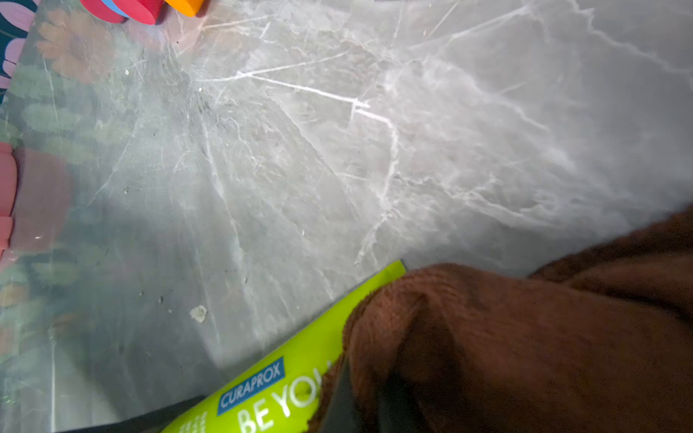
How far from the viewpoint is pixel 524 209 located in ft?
0.271

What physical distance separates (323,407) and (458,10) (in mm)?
147

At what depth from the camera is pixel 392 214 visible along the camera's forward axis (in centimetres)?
10.2

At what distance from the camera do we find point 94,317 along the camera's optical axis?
0.183 meters

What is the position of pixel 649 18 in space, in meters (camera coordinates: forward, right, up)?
(0.072, 0.093, 0.057)

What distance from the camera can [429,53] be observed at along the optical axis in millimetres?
104

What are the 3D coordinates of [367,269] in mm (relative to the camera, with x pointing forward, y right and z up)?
(104, 9, -20)

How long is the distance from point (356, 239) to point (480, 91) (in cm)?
7.2

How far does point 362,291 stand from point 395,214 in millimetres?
32

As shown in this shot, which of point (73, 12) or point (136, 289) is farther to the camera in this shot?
point (73, 12)

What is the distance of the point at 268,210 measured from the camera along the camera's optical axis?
0.131 meters

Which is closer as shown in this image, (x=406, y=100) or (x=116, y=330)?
(x=406, y=100)

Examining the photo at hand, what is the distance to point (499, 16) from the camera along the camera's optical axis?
0.301 ft

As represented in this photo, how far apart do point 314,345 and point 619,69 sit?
0.135 m

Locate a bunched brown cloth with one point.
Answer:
[517, 343]

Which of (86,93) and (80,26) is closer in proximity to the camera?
(86,93)

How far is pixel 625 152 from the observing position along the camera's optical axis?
0.235 feet

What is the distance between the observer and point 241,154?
0.144 metres
